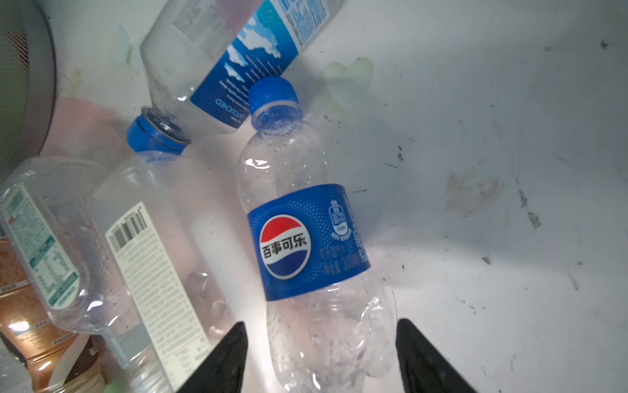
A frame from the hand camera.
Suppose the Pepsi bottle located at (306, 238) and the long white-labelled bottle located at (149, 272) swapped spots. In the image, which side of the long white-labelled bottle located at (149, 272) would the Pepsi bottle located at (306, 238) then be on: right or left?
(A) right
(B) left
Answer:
(B) left
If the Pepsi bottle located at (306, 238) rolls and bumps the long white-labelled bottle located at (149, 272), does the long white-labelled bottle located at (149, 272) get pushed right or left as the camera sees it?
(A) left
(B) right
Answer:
(A) left
